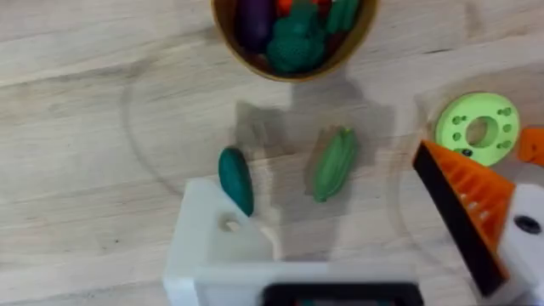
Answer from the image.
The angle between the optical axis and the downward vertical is 7 deg.
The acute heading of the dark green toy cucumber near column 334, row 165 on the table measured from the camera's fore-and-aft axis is 30 deg.
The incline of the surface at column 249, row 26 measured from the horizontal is 19 deg.
